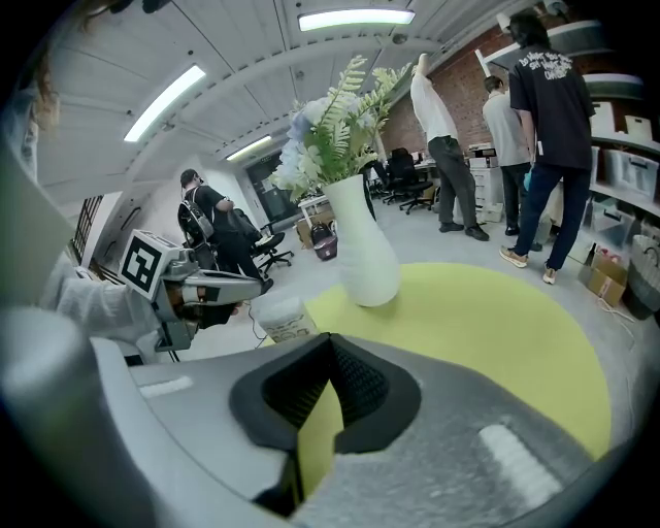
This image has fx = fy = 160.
1. Compute the depth of the vase in camera coordinates.
213 millimeters
2. I want to know how far point (326, 403) is from the camera.
144 millimeters
3. Checking: how far is point (442, 261) from my camera right now?
1203 millimeters
